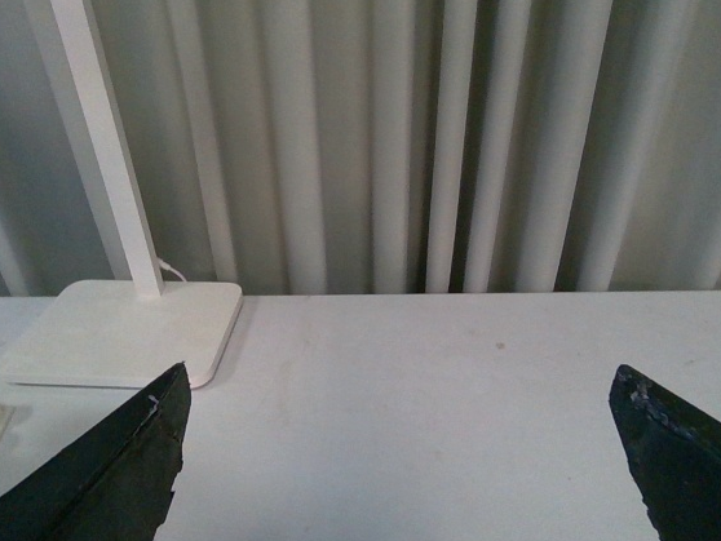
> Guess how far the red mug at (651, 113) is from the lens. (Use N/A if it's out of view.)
N/A
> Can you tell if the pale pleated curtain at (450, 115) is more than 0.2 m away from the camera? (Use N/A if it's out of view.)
yep
